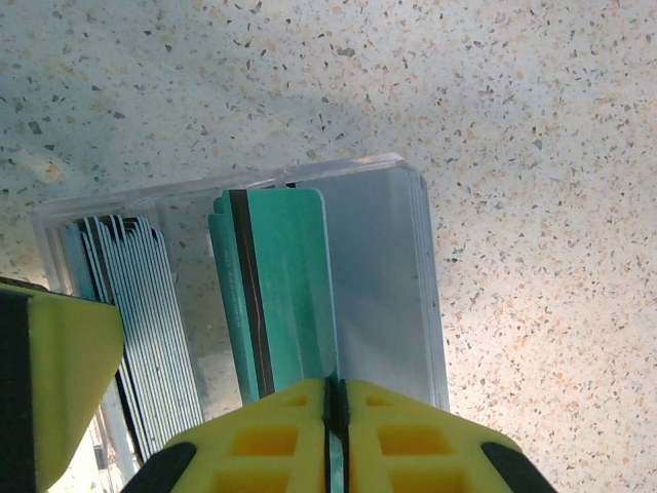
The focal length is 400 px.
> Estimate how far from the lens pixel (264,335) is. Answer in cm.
10.2
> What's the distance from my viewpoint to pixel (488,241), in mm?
192
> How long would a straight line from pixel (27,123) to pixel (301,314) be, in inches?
5.0
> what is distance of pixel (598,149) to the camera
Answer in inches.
7.9
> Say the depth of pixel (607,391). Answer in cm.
22.2
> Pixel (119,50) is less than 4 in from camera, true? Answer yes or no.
no
